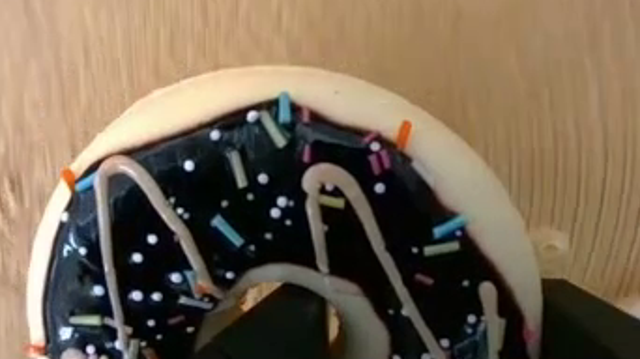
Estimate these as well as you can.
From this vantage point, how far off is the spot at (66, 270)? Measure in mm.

Approximately 88 mm.

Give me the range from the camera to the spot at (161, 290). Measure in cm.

Approximately 8.6 cm.

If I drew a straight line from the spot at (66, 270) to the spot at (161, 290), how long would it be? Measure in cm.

Approximately 1.4 cm.

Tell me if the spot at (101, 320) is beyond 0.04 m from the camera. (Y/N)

Y.

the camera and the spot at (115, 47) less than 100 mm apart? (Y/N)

N.

